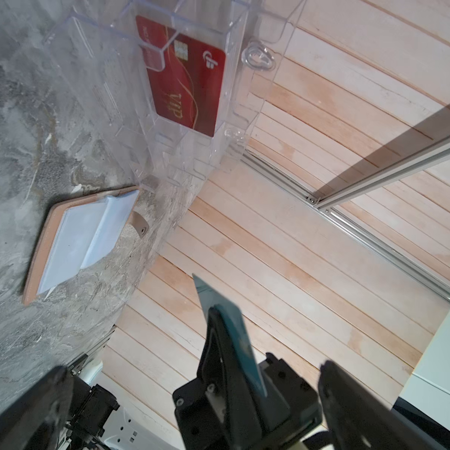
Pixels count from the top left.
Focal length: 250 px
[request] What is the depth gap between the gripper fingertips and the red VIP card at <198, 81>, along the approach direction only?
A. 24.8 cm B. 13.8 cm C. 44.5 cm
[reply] B
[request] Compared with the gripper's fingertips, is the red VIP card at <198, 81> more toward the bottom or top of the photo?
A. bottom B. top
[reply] B
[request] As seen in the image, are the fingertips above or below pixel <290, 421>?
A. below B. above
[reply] B
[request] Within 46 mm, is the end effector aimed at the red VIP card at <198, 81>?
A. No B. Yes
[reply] A
